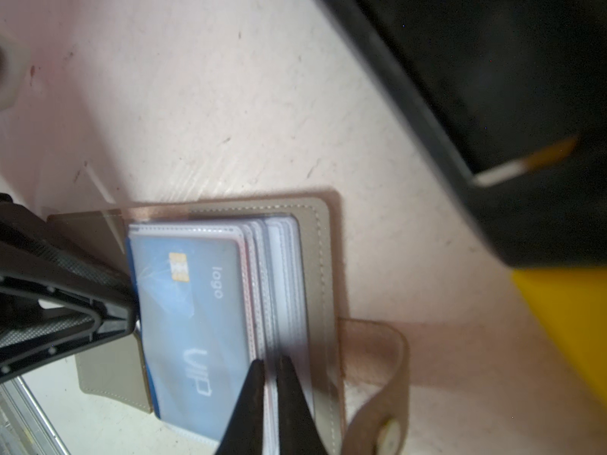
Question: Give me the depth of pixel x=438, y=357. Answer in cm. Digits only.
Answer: 8

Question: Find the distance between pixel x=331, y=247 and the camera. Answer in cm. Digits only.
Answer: 9

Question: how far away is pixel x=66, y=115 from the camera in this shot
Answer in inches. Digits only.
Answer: 4

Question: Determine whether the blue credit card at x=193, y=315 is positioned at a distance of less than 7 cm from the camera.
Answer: no

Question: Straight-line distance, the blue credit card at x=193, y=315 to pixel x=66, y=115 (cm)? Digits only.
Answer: 11

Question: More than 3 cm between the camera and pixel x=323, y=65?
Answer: yes

